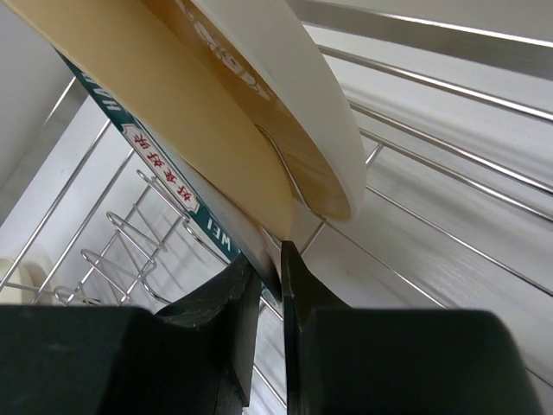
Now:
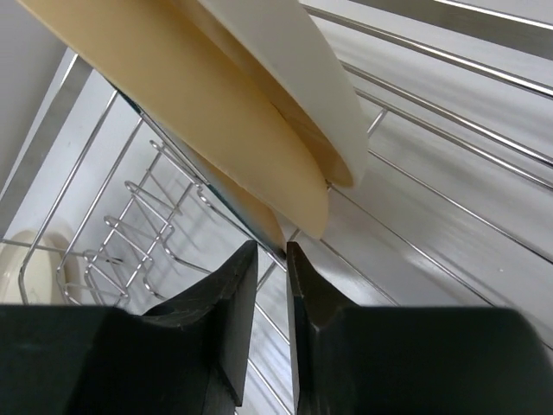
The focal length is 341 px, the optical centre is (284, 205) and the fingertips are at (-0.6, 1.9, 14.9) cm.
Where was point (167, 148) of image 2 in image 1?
[157, 181]
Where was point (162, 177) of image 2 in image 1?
[149, 213]
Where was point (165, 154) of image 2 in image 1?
[154, 187]
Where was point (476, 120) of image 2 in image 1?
[478, 153]
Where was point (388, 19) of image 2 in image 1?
[390, 51]
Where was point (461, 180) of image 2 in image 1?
[462, 218]
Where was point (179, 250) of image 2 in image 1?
[162, 290]
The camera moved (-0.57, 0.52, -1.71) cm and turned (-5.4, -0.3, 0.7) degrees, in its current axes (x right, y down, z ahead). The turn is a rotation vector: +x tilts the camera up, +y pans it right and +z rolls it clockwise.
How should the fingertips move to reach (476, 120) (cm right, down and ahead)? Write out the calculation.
In image 1: (478, 153)
Lens distortion: small
With the camera's turn undone = (478, 153) rotated by (5.4, 0.3, -0.7) degrees = (483, 117)
Disparity in x = 483 - 476 = 7 px, too small to triangulate
Depth by eye: about 19.4 cm
Right of the camera: about 11.1 cm
Down from the camera: about -4.9 cm
Offset = (right, down, depth) - fingertips = (11.1, -4.9, 19.4) - (-0.6, 1.9, 14.9) = (11.7, -6.8, 4.5) cm
Would closing now pinch that exact spot? no
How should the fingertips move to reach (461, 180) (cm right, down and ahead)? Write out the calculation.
In image 1: (462, 218)
Lens distortion: small
With the camera's turn undone = (462, 218) rotated by (5.4, 0.3, -0.7) degrees = (464, 184)
Disparity in y = 184 - 180 = 4 px, too small to triangulate
Depth by eye: about 19.2 cm
Right of the camera = (x - centre x) * depth / focal length = (461 - 284) * 19.2 / 341 = 10.0 cm
Down from the camera = (y - centre y) * depth / focal length = (180 - 205) * 19.2 / 341 = -1.4 cm
Offset = (right, down, depth) - fingertips = (10.0, -1.4, 19.2) - (-0.6, 1.9, 14.9) = (10.6, -3.3, 4.3) cm
Would closing now pinch that exact spot? no
